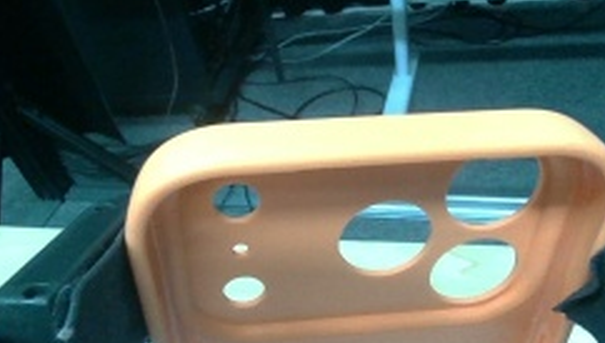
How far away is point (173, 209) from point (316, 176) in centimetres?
2.2

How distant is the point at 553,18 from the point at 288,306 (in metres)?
1.982

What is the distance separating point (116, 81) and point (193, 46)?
0.261 meters

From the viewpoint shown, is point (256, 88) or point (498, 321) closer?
point (498, 321)

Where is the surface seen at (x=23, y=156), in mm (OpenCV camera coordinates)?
(-756, -40, 1487)

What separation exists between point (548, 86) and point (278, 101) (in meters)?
0.809

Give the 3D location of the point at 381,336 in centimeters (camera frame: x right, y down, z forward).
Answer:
(1.4, 2.9, 9.5)

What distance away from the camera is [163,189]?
0.072m

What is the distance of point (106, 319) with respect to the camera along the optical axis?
7.3 centimetres

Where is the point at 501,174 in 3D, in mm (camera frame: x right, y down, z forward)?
(490, 7, 1328)

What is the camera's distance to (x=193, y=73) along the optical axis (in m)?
1.601

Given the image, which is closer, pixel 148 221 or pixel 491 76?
pixel 148 221

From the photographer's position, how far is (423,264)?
0.295 ft

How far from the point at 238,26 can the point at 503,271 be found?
1.588 metres

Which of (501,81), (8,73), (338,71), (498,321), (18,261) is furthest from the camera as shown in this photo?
(338,71)

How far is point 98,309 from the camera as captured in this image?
0.071m

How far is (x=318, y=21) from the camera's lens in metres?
2.121

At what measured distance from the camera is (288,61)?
193.5 cm

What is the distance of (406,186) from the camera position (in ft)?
0.271

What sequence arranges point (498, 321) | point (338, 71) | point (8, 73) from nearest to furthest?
1. point (498, 321)
2. point (8, 73)
3. point (338, 71)

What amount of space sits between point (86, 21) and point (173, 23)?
0.223 metres

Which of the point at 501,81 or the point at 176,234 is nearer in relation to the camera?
the point at 176,234

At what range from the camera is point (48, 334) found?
0.207 feet
